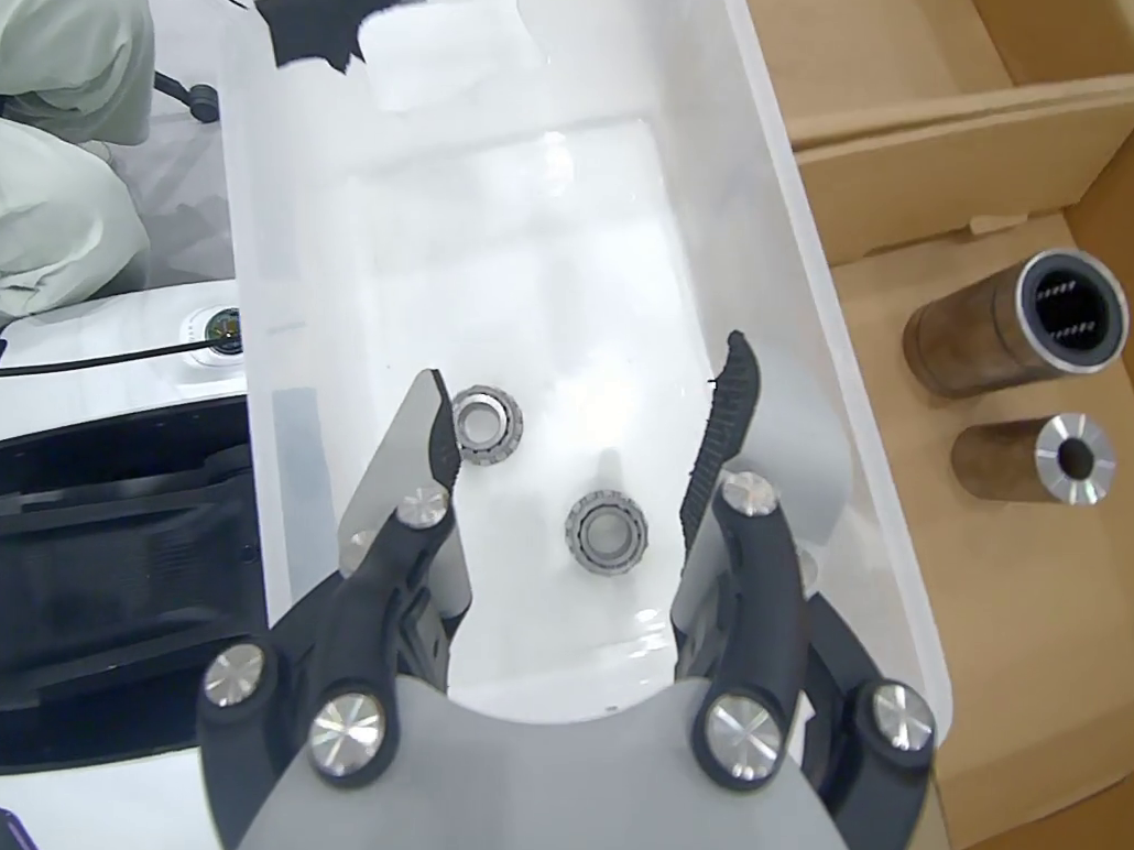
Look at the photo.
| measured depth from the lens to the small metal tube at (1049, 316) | 21.4 cm |
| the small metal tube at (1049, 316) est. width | 4.7 cm |
